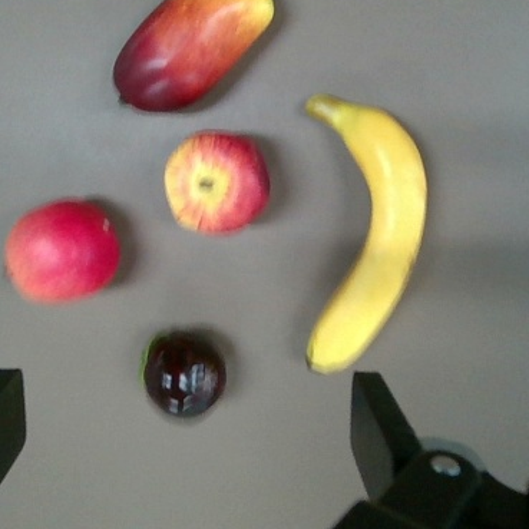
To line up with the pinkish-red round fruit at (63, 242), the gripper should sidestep left.
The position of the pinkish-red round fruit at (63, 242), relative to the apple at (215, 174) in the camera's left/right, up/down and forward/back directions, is 10.4 cm to the left, 4.6 cm down and 2.7 cm forward.
